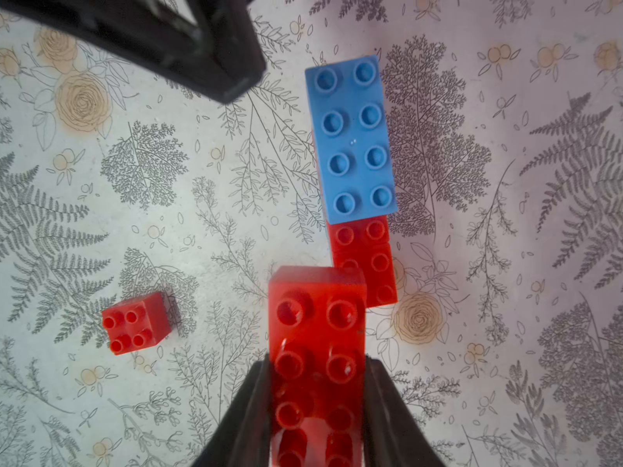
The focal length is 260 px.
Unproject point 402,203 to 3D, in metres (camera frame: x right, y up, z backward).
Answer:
(0.067, 0.021, -0.191)

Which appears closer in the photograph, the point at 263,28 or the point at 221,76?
the point at 221,76

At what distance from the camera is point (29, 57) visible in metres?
0.183

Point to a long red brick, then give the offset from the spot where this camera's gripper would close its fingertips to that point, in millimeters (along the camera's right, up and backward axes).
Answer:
(318, 315), offset (-4, 26, 15)

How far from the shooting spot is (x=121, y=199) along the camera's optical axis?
0.193 meters

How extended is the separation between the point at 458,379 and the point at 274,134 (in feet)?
0.736

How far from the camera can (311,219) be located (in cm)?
19.3

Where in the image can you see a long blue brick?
(352,137)

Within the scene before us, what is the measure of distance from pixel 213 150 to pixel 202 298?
103mm

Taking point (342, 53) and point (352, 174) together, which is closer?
point (352, 174)

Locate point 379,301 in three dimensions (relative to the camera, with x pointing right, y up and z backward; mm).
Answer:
(36, -33, -138)

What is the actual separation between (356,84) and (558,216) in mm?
190

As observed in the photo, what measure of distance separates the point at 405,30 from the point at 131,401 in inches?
12.97

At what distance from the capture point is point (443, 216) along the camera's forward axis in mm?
192

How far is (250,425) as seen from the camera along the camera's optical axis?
6.5 cm

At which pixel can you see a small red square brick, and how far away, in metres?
(136,323), 0.184 metres

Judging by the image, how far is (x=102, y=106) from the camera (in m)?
0.186

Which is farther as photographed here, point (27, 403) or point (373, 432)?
point (27, 403)

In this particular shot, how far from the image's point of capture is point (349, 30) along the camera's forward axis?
0.587ft

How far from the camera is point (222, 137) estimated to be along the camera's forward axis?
18.8cm
